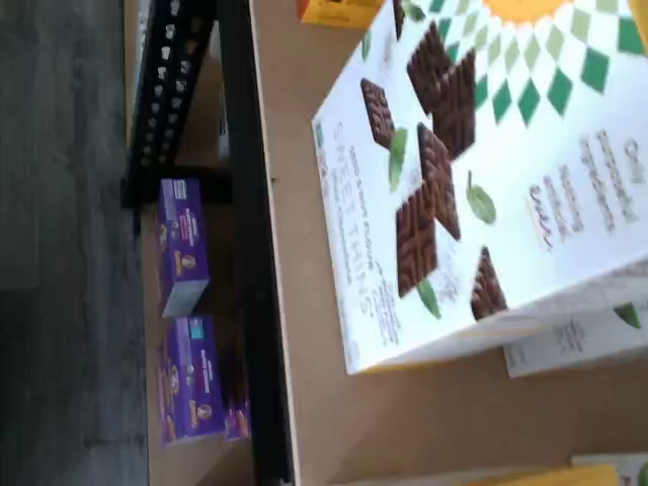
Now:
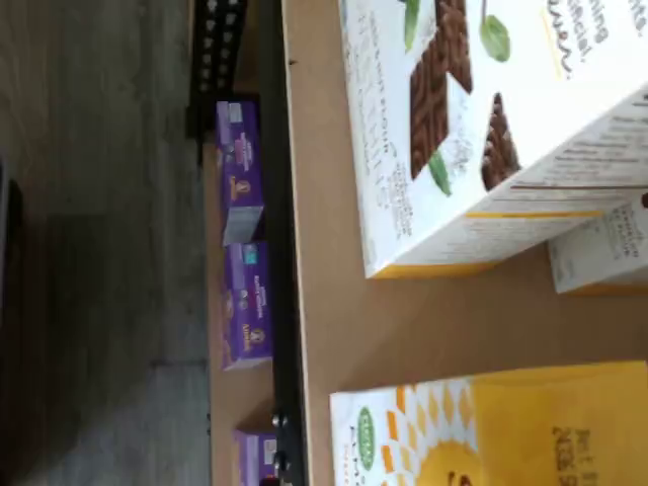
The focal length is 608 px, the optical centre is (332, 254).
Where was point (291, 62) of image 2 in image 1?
[272, 179]
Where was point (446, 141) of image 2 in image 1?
[434, 273]
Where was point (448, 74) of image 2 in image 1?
[435, 220]
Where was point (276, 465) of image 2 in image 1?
out of view
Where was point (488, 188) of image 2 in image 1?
[477, 318]
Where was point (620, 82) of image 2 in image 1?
[593, 263]
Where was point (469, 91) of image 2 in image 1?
[457, 238]
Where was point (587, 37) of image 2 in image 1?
[566, 225]
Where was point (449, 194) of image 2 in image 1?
[439, 317]
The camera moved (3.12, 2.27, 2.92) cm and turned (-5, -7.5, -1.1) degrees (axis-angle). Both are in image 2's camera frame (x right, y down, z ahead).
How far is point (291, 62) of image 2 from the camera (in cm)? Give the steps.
Match in image 1: (272, 179)
Lens distortion: small
Without the rotation = (272, 179) rotated by (5, 7.5, 1.1) degrees = (354, 124)
Shift in x = 354 - 291 = 63 px
Pixels from centre = 354 - 332 = 22 px
Depth = (focal length * move right - pixels from centre * move ahead) / shift = (608 * 3.12 - 22 * 2.92) / 63 = (1896.96 - 64.24) / 63 = 1832.72 / 63 = 29.1 cm
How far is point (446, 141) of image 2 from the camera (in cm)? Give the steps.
Match in image 1: (434, 273)
Lens distortion: small
Without the rotation = (434, 273) rotated by (5, 7.5, 1.1) degrees = (518, 222)
Shift in y = 222 - 141 = 81 px
Pixels from centre = 222 - 254 = -32 px
Depth = (focal length * move down - pixels from centre * move ahead) / shift = (608 * 2.27 - (-32) * 2.92) / 81 = (1380.16 - (-93.44)) / 81 = 1473.6 / 81 = 18.2 cm
